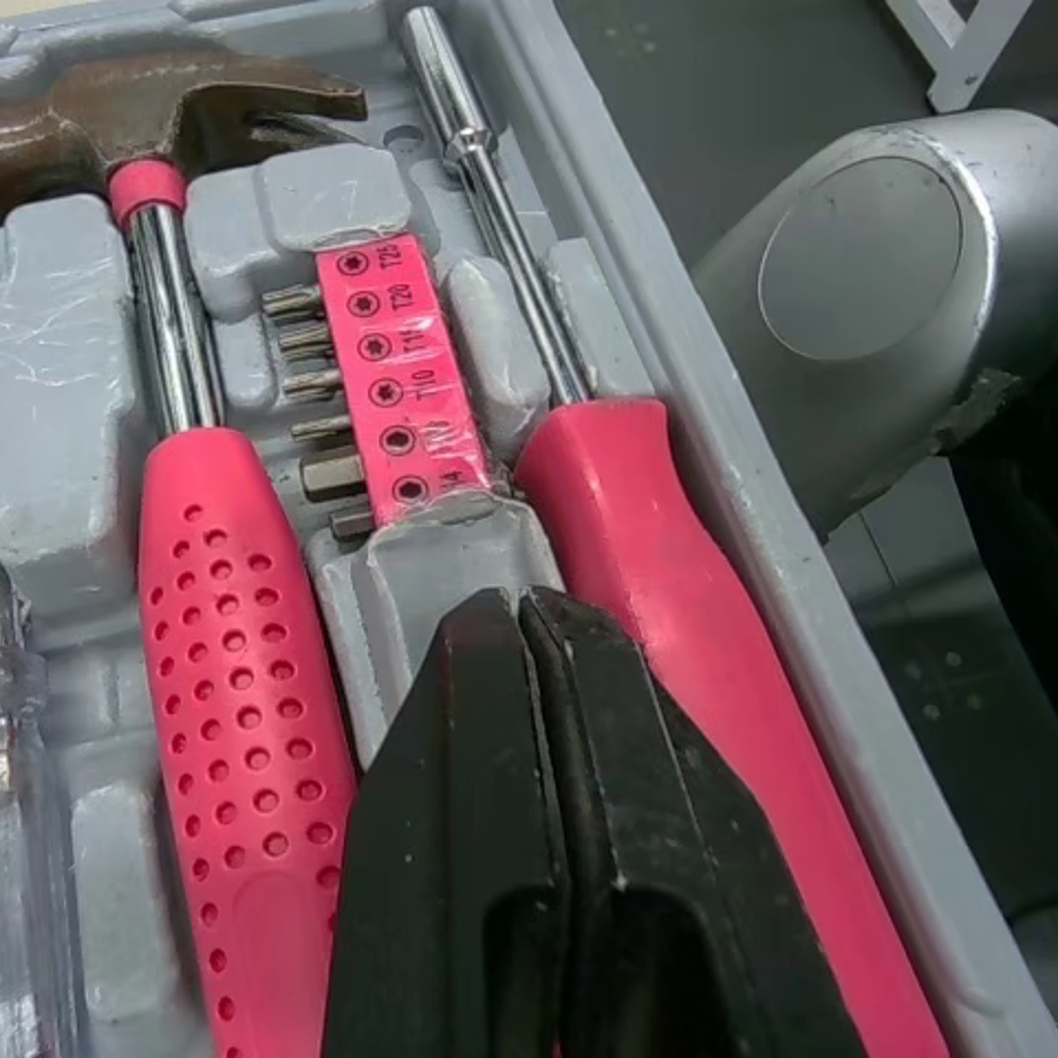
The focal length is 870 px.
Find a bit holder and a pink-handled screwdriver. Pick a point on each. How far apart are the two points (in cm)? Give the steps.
Bit holder: pixel (371, 364), depth ≈ 11.9 cm
Pink-handled screwdriver: pixel (657, 594), depth ≈ 10.1 cm
Difference across the image ≈ 4.6 cm
Depth difference = 11.9 − 10.1 = 1.8 cm
Straight-line distance = √(difference across the image² + depth difference²) = √(4.6² + 1.8²) = 4.9 cm
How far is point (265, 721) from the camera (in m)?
0.097
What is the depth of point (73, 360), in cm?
12.0
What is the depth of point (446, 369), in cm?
11.9
